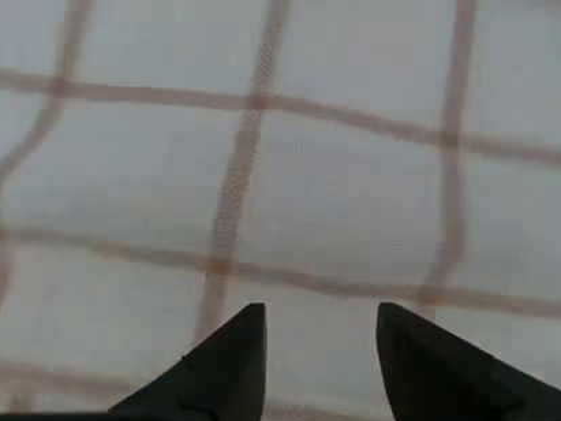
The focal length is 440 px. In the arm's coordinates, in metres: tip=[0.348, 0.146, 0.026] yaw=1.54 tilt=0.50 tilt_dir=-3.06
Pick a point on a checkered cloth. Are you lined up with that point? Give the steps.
Checkered cloth: at (138, 164)
Going straight down, the gripper lands at: (324, 325)
Error right in the image ≈ -0.062 m
Error up in the image ≈ 0.053 m
Image right, in the arm's axes = (cos(yaw), sin(yaw)) = (cos(1.54), sin(1.54)) = (0.031, 1.000)
Image up, in the arm's axes = (-sin(yaw), cos(yaw)) = (-1.000, 0.031)
Move = error right * image right + error up * image up = -0.062 * (0.031, 1.000) + 0.053 * (-1.000, 0.031) = (-0.055, -0.060) m
Goal = tip + move = (0.348, 0.146) + (-0.055, -0.060) = (0.293, 0.086) m
Distance to move = sqrt((-0.055)^2 + (-0.060)^2) = 0.081 m
Lined up (within 0.02 m)? 0.081 >= 0.02, so no
